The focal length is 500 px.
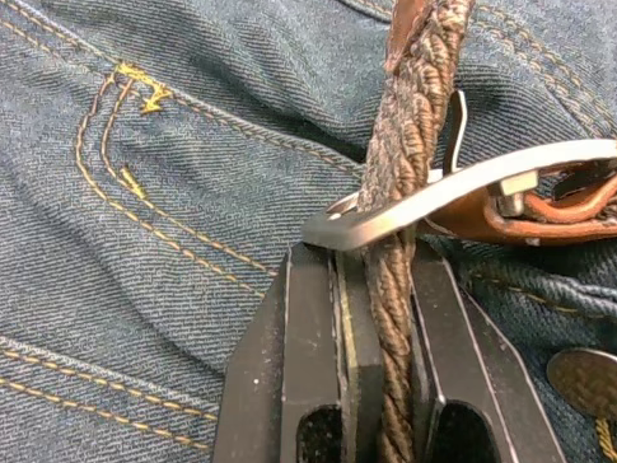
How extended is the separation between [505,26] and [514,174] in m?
0.068

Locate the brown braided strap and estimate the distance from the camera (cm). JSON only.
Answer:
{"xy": [417, 107], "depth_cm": 6.8}

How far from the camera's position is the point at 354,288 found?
0.072m

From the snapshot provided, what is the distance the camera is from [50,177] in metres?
0.116

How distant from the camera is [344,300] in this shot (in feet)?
0.230

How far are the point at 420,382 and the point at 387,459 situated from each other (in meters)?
0.011

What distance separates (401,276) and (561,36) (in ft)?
0.287

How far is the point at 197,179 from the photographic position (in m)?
0.114

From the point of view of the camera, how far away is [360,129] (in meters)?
0.114

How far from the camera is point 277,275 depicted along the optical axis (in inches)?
3.05

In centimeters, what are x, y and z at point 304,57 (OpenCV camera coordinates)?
(-0.1, -4.5, 12.9)

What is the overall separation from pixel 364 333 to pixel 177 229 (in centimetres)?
5.8

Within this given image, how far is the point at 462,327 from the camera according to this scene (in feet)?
0.215

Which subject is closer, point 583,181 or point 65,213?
point 583,181

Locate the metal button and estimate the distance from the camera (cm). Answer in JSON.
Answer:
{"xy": [602, 386], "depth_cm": 7.5}

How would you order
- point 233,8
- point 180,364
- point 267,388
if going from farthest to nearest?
point 233,8 → point 180,364 → point 267,388

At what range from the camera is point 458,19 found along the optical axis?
2.66 inches

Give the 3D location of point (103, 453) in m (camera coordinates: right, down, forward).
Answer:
(-0.037, 0.040, 0.093)

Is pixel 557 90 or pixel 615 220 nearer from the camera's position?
pixel 615 220

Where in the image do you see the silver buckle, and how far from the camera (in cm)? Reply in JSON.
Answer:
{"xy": [468, 188], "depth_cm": 6.5}
